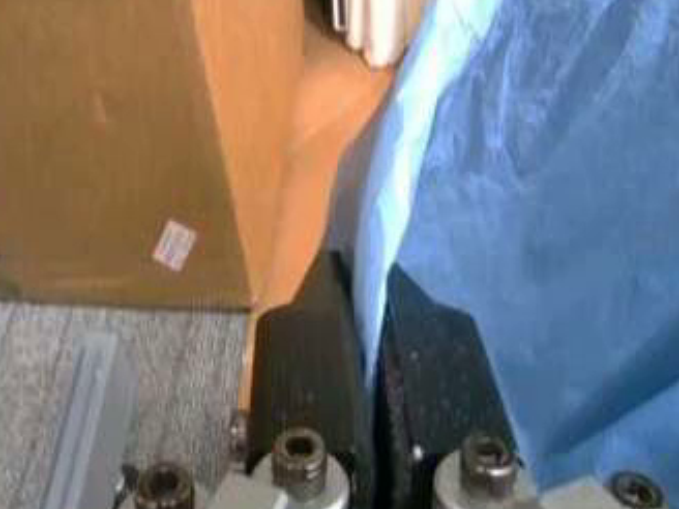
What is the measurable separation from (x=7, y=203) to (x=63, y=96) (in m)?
0.126

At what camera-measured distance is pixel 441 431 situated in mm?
94

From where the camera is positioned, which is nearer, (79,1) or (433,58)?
(433,58)

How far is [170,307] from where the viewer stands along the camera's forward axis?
2.135ft

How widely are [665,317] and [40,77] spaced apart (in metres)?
0.437

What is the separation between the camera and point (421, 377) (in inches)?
4.06

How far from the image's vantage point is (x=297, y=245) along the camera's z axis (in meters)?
0.691

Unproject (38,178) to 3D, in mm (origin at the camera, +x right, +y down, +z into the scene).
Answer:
(-257, -48, 554)

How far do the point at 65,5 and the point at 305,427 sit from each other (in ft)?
1.413

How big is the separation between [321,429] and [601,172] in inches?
5.95

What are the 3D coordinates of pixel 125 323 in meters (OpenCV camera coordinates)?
(-0.214, 0.051, 0.649)

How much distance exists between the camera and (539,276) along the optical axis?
23.7 centimetres

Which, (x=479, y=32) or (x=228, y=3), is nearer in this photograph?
(x=479, y=32)

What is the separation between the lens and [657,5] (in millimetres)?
183

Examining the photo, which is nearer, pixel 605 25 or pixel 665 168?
pixel 605 25

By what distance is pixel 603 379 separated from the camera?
0.865 ft

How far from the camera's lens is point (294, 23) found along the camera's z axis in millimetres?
746

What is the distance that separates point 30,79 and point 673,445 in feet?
1.495

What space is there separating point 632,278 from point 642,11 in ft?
0.270

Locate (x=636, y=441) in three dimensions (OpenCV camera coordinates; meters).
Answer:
(0.116, 0.055, 0.267)

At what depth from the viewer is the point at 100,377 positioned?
19.91 inches

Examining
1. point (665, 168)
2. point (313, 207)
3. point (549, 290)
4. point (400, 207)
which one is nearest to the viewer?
point (400, 207)

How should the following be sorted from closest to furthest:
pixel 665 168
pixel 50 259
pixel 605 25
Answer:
pixel 605 25 → pixel 665 168 → pixel 50 259
